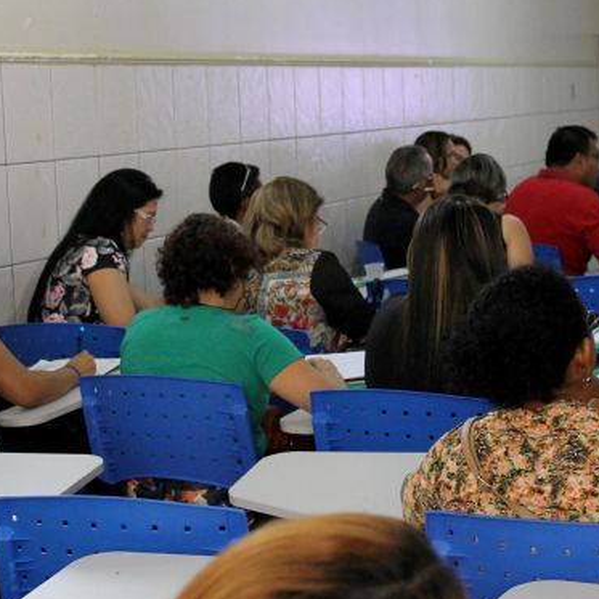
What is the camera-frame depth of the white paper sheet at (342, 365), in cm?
411.7
